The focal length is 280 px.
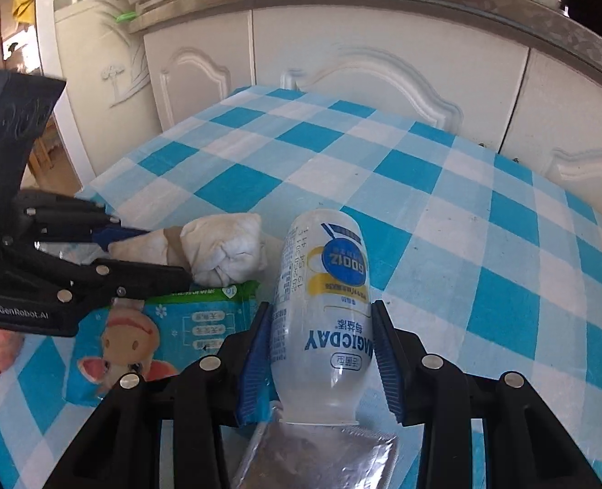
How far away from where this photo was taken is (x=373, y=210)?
0.201 metres

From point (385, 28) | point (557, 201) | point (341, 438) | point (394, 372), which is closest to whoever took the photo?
point (394, 372)

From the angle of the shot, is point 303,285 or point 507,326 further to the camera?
point 507,326

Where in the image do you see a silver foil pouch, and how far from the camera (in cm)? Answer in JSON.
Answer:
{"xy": [323, 475], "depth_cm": 9.1}

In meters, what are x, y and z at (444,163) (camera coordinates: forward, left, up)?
(0.250, -0.145, 0.083)

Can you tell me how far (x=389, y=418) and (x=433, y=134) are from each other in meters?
0.307

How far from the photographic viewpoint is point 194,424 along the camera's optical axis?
5.4 cm

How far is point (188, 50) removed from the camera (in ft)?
1.495

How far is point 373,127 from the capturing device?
11.77 inches

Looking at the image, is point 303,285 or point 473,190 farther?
point 473,190

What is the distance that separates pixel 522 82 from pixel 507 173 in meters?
0.117

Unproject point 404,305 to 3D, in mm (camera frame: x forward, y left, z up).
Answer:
(149, -58, -35)

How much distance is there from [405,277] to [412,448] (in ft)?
0.328

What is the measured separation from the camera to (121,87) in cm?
58.8

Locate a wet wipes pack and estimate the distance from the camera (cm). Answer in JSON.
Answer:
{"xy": [150, 338], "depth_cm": 12.6}

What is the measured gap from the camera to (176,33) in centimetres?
43.5

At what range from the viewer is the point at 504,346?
0.124 metres

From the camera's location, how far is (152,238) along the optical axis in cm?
14.2

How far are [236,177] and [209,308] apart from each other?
132 mm

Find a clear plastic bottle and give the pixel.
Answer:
(323, 302)
